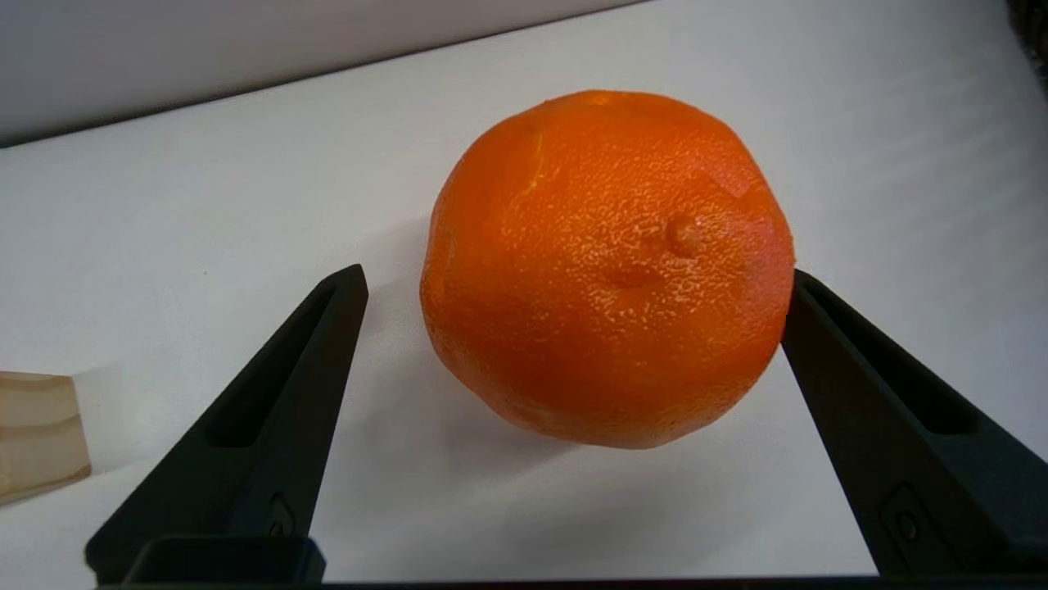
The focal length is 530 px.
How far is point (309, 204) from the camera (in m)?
0.151
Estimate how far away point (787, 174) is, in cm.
18.3
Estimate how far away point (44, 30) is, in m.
0.115
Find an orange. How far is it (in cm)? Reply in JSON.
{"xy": [609, 269], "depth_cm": 7.8}
